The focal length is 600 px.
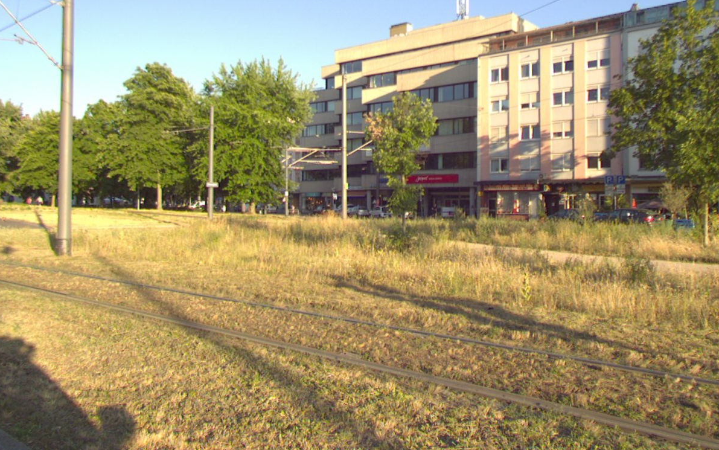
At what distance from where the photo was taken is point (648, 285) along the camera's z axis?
1125cm

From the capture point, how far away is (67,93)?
16872 mm

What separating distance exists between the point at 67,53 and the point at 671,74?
36995mm

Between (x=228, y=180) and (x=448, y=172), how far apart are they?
25.2m

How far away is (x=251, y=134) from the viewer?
2392 inches

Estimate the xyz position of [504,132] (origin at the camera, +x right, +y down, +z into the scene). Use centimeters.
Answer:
(1436, -887, 5895)

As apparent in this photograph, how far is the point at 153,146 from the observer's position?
64136 mm

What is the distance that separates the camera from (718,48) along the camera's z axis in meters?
34.5

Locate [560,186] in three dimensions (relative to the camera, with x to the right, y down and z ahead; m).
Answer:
(18.49, -3.45, 55.16)

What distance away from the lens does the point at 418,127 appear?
17.2 meters

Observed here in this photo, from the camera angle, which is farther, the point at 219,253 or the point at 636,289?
the point at 219,253

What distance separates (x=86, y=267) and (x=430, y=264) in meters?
8.16

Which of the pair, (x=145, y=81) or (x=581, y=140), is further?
(x=145, y=81)

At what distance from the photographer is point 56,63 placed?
1671cm

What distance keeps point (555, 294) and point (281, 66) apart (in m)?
56.7

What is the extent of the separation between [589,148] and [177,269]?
47130 mm

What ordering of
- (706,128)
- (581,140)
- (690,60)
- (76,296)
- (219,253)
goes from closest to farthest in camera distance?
1. (76,296)
2. (706,128)
3. (219,253)
4. (690,60)
5. (581,140)

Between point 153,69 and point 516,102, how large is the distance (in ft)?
128

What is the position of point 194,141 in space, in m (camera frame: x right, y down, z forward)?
(-18.89, -9.30, 68.31)

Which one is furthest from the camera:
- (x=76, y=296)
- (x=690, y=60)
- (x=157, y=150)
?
(x=157, y=150)

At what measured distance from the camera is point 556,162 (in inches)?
2186

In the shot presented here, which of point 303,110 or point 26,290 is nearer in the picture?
point 26,290

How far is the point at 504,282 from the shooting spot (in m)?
11.7
